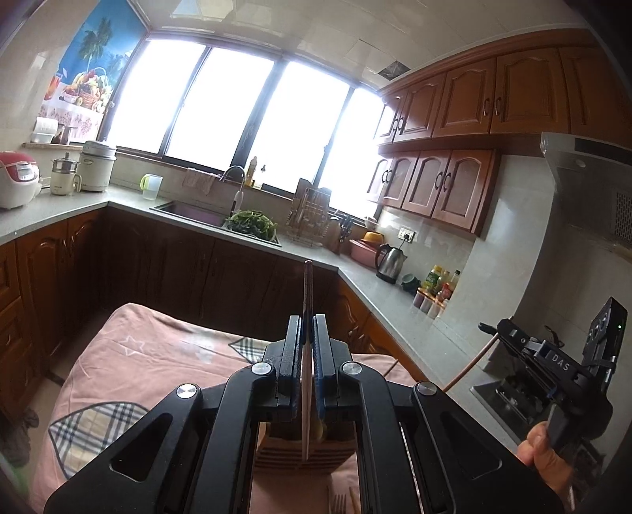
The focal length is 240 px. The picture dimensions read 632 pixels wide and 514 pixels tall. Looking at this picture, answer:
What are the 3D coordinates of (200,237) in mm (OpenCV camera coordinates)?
(-548, -117, 1199)

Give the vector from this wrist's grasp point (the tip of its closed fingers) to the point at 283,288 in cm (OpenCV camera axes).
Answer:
(-12.0, 13.5, 126.5)

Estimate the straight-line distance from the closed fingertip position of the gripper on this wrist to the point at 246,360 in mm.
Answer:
429

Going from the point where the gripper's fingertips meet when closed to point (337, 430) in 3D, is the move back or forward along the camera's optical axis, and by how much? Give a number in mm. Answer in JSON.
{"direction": "forward", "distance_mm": 136}

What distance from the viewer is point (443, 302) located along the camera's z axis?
108.7 centimetres

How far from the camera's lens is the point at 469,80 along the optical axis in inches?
31.18

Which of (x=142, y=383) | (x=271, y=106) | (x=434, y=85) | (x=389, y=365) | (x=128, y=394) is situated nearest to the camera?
(x=128, y=394)

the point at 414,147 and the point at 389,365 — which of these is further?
the point at 414,147

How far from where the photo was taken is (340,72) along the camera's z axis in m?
1.644

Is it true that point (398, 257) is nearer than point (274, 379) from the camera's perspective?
No

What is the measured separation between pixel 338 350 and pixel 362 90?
2357 millimetres

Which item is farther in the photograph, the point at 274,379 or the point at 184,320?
the point at 184,320

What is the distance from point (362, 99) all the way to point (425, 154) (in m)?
1.015

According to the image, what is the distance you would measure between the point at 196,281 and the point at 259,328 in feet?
1.577

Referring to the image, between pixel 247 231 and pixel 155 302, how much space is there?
72.2cm

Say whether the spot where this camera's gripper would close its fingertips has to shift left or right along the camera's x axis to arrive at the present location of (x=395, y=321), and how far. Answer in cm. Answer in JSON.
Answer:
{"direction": "right", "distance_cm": 36.3}

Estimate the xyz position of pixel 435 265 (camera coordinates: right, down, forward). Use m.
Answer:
(0.784, 0.040, 1.313)

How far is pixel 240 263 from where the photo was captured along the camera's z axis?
51.10 inches

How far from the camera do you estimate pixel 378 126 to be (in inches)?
66.97

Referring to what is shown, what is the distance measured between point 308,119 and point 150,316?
1914 mm

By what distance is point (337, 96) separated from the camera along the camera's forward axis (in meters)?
1.788

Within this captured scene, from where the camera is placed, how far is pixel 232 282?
4.340 ft

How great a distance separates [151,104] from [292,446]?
2353 millimetres

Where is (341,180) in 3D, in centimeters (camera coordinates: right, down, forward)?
(32.7, -68.5, 203.2)

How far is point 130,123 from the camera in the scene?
1.461 m

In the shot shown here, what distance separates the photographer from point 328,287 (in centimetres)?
142.4

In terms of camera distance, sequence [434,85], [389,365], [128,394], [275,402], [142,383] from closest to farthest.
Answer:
1. [275,402]
2. [128,394]
3. [142,383]
4. [389,365]
5. [434,85]
